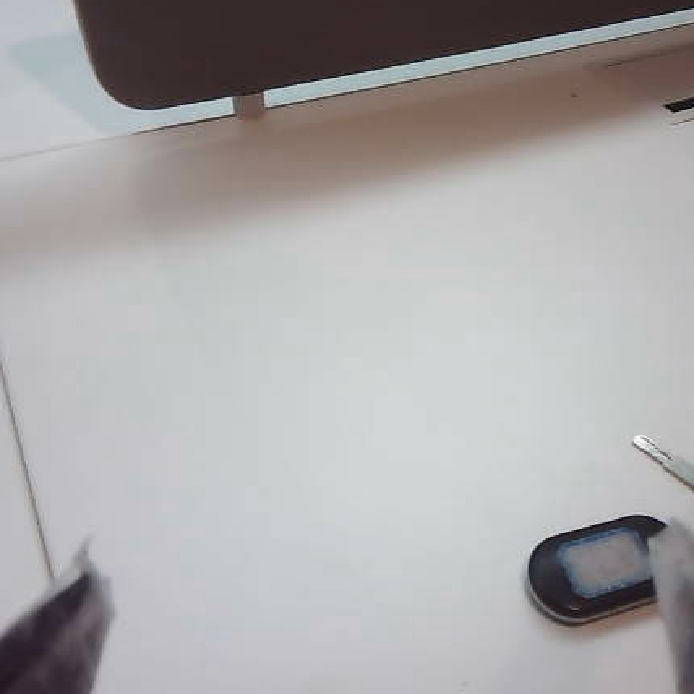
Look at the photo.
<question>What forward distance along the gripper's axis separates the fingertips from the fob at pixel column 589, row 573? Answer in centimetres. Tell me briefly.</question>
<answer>The fob at pixel column 589, row 573: 14.9 cm.</answer>
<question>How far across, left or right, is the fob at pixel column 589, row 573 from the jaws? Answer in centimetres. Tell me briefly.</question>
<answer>About 6.4 cm to the right, I think.</answer>
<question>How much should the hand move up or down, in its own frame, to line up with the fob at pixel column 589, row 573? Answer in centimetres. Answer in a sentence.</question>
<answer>It's 16.4 cm down.</answer>
